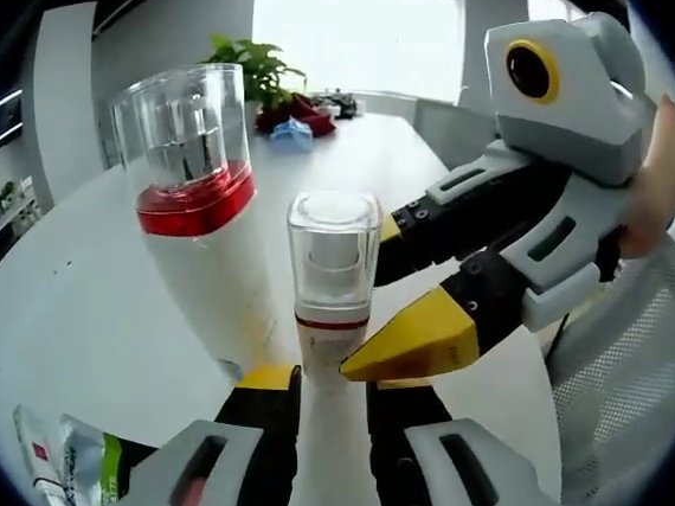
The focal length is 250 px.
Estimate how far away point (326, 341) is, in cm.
9.3
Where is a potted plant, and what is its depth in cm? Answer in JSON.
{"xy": [265, 68], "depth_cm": 56.7}
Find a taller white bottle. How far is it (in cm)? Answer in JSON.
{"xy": [180, 120], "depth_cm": 5.5}
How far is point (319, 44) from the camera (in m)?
1.404
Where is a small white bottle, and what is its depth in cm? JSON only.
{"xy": [333, 226], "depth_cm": 7.0}
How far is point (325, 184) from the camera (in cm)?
39.7
